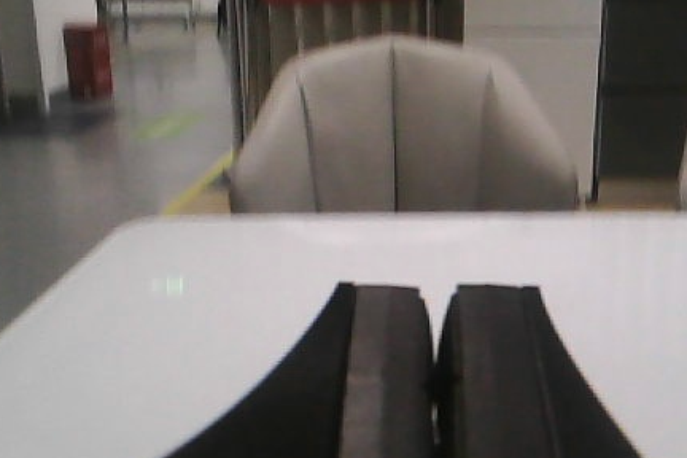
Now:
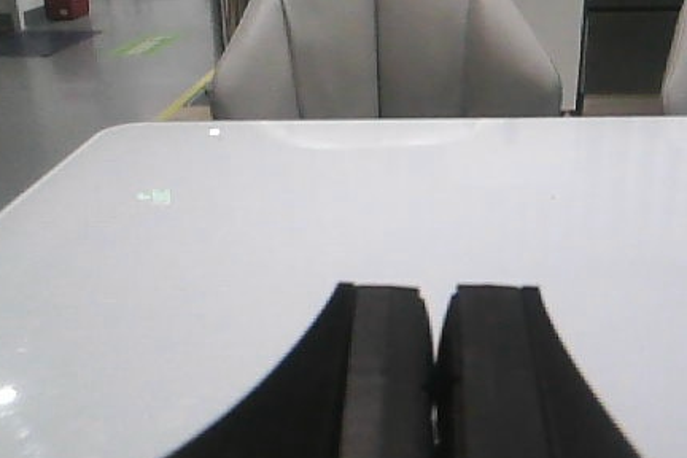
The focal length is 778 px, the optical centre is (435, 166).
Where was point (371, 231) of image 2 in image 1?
hidden
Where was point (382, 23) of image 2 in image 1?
[399, 113]
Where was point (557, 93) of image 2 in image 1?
[573, 184]
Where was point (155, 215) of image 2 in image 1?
[171, 319]
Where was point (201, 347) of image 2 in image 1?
out of view
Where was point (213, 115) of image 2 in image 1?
[232, 207]
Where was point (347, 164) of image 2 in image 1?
[363, 262]
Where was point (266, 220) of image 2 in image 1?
[281, 324]
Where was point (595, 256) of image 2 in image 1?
[614, 368]
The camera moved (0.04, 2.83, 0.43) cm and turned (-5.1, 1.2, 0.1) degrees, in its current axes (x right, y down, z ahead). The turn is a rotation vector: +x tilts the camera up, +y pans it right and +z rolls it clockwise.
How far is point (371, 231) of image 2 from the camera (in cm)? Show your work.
In image 1: hidden, so can't triangulate
Depth ~ 62.0 cm
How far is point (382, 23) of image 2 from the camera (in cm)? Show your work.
In image 1: (399, 113)
Lens distortion: small
Corrected for the turn = (399, 113) rotated by (5.1, -1.2, -0.1) degrees = (382, 43)
Shift in y = 43 - 23 = 20 px
Pixels from centre = 43 - 166 = -123 px
Depth = (focal length * move down - pixels from centre * move ahead) / shift = (778 * 2.83 - (-123) * 0.43) / 20 = (2201.74 - (-52.89)) / 20 = 2254.63 / 20 = 112.7 cm
